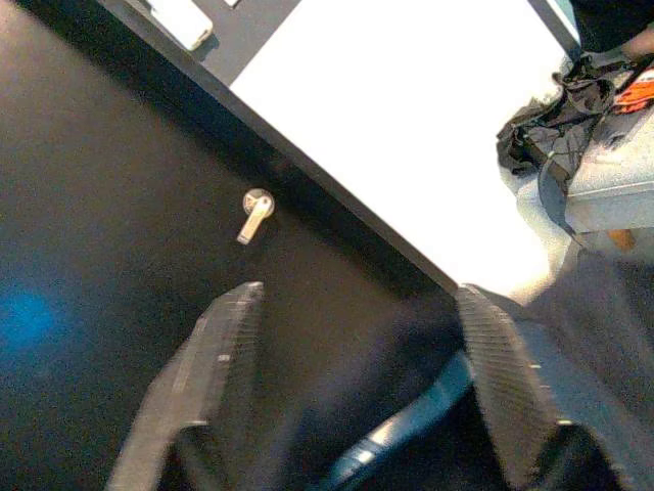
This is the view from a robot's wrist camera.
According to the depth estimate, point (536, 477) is 7.6 centimeters from the camera.
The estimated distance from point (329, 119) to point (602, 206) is 59.9 centimeters.
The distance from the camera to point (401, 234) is 85.7 centimeters.
